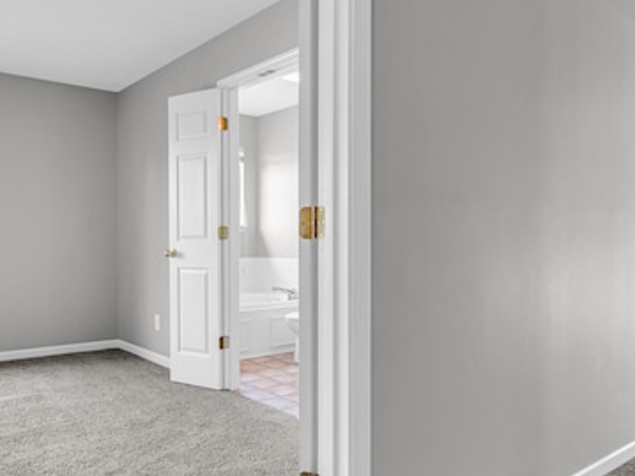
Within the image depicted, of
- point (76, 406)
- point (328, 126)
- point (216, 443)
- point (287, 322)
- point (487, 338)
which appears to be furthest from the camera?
point (287, 322)

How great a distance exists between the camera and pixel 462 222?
1.92 meters

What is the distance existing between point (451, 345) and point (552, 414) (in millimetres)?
741

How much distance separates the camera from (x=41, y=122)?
16.9 feet

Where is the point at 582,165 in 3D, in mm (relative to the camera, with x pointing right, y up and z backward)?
(1102, 297, -2508)

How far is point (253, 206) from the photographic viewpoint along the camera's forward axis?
6806mm

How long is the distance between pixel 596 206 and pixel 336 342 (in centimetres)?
158

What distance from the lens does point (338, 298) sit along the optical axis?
5.22ft

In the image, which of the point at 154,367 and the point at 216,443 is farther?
the point at 154,367

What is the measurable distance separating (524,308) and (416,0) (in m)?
1.15

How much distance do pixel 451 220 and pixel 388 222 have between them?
298mm

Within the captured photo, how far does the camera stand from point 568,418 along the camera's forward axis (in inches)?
94.4

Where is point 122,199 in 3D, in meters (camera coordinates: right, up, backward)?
(-1.89, 0.37, -5.49)

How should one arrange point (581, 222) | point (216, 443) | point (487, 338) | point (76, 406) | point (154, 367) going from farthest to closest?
point (154, 367) → point (76, 406) → point (216, 443) → point (581, 222) → point (487, 338)

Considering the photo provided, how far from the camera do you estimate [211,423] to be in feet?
10.7

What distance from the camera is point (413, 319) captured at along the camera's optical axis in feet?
5.77

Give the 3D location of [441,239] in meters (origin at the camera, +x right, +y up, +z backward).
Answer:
(0.39, -0.01, -1.85)

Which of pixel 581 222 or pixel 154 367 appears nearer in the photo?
pixel 581 222

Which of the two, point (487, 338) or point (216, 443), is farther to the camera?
point (216, 443)

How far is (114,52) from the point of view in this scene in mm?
4509

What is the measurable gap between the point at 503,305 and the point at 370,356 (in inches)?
27.5

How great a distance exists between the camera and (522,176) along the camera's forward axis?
7.15 feet

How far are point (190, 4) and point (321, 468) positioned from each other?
308 cm
